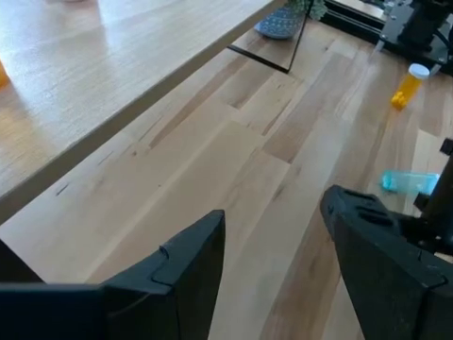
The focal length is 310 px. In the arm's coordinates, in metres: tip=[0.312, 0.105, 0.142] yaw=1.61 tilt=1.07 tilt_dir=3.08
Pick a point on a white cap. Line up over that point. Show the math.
White cap: at (418, 70)
Spot straight below the gripper: (233, 334)
Offset right in the picture: about 0.229 m
Offset up in the picture: about 0.320 m
Picture right, in the arm's axes = (cos(yaw), sin(yaw)) = (cos(1.61), sin(1.61)) = (-0.039, 0.999)
Picture up, in the arm's axes = (-sin(yaw), cos(yaw)) = (-0.999, -0.039)
Move = offset right * picture right + offset up * picture up = 0.229 * (-0.039, 0.999) + 0.320 * (-0.999, -0.039) = (-0.329, 0.216) m
Goal = tip + move = (0.312, 0.105) + (-0.329, 0.216) = (-0.017, 0.321) m
Length of the move = sqrt((-0.329)^2 + 0.216^2) = 0.394 m
Lined up already (within 0.02 m)? 0.394 >= 0.02, so no
